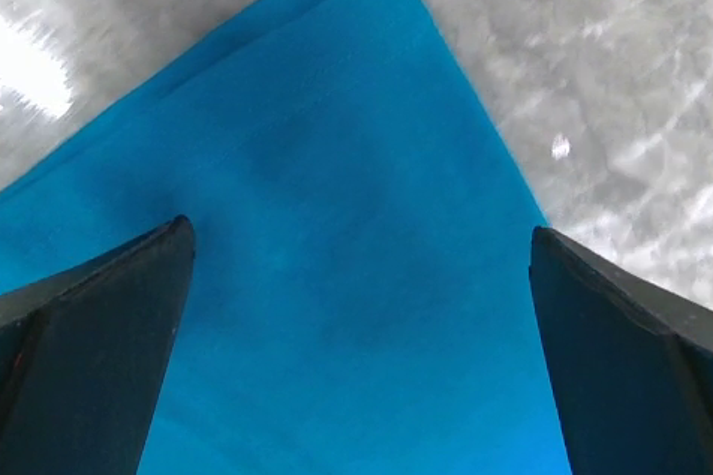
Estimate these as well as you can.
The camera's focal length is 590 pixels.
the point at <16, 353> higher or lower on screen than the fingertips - Lower.
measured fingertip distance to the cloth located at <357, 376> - 0.07m.
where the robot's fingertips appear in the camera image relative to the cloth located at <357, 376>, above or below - Above.
